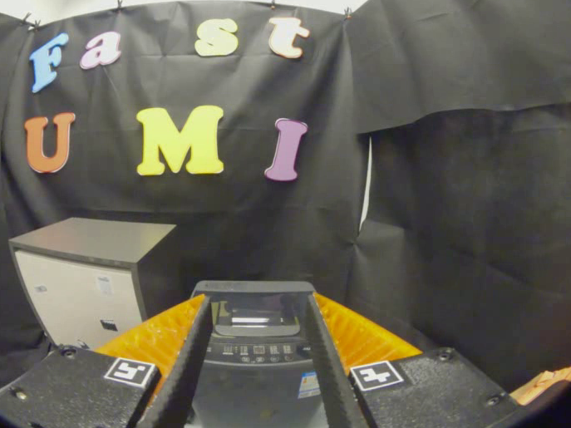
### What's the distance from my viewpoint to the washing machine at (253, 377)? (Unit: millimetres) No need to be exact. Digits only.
469

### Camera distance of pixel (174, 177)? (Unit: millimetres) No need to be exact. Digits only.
1003

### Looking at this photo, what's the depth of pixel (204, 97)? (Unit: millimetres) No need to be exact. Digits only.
951

